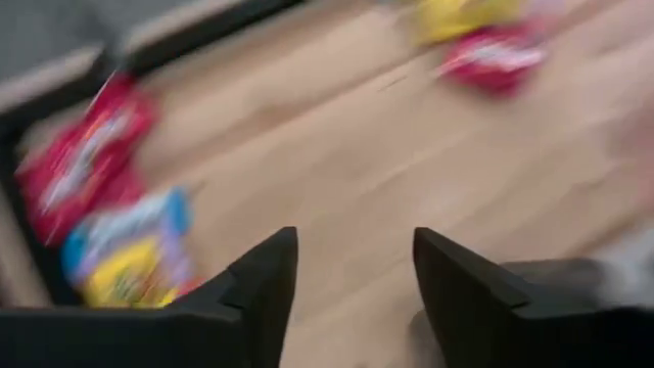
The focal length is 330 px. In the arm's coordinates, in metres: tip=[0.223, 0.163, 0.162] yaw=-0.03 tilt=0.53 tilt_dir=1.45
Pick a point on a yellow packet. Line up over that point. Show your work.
Yellow packet: pixel (451, 18)
Where the gripper would land: (331, 245)
Gap right in the picture ~ 0.109 m
Gap up in the picture ~ 0.202 m
Picture right, in the arm's axes = (cos(yaw), sin(yaw)) = (cos(-0.03), sin(-0.03)) = (1.000, -0.030)
Picture up, in the arm's axes = (-sin(yaw), cos(yaw)) = (0.030, 1.000)
Move = gap right * picture right + gap up * picture up = 0.109 * (1.000, -0.030) + 0.202 * (0.030, 1.000) = (0.115, 0.199) m
Goal = tip + move = (0.223, 0.163) + (0.115, 0.199) = (0.338, 0.362) m
Length of the move = sqrt(0.115**2 + 0.199**2) = 0.230 m
Already lined up (within 0.02 m)? 0.230 >= 0.02, so no
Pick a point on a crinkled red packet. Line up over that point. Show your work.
Crinkled red packet: pixel (78, 178)
Where the gripper would land: (331, 245)
Gap right in the picture ~ -0.202 m
Gap up in the picture ~ 0.053 m
Picture right, in the arm's axes = (cos(yaw), sin(yaw)) = (cos(-0.03), sin(-0.03)) = (1.000, -0.030)
Picture up, in the arm's axes = (-sin(yaw), cos(yaw)) = (0.030, 1.000)
Move = gap right * picture right + gap up * picture up = -0.202 * (1.000, -0.030) + 0.053 * (0.030, 1.000) = (-0.200, 0.059) m
Goal = tip + move = (0.223, 0.163) + (-0.200, 0.059) = (0.023, 0.222) m
Length of the move = sqrt((-0.200)**2 + 0.059**2) = 0.209 m
Already lined up (within 0.02 m)? 0.209 >= 0.02, so no
